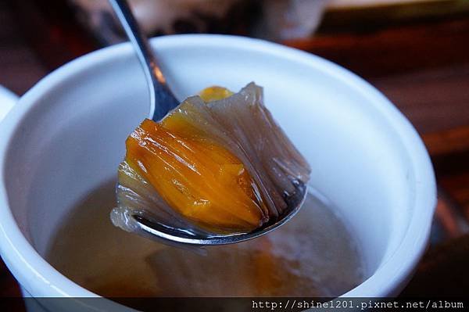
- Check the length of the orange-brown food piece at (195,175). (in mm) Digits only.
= 32
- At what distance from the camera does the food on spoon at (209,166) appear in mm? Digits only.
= 173
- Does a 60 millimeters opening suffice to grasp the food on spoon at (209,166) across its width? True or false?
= true
